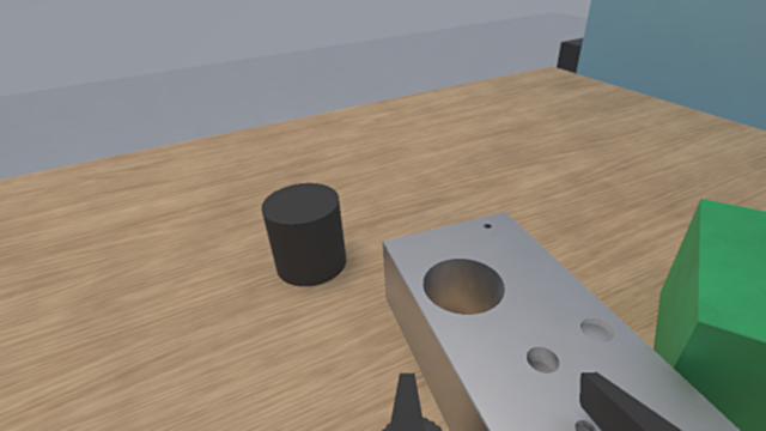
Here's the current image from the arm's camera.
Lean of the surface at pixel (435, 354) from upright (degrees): 0
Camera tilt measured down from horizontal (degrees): 34
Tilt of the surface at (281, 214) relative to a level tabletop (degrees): 0
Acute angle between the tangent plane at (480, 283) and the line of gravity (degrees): 0
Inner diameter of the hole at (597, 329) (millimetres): 14
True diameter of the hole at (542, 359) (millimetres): 13
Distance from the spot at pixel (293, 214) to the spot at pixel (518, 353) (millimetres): 155
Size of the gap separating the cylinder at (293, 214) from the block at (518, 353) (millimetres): 41
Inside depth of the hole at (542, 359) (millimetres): 10
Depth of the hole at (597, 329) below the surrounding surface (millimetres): 4
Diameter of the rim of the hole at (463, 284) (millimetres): 41
